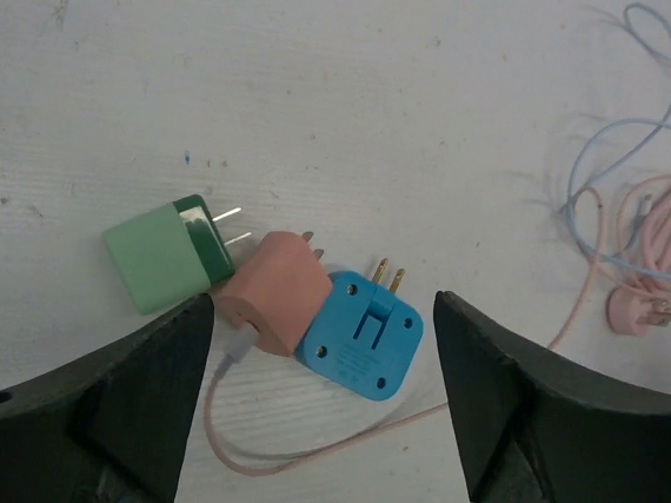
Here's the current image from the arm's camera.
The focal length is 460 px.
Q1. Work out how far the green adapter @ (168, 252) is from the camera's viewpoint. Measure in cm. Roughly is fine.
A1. Maybe 20cm.

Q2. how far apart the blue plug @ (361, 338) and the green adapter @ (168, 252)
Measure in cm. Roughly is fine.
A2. That's roughly 11cm.

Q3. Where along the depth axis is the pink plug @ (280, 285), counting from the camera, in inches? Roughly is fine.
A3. Roughly 8in.

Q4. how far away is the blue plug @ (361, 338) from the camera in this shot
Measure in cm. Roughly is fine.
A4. The depth is 24cm.

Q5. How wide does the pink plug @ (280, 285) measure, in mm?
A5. Maybe 41mm.

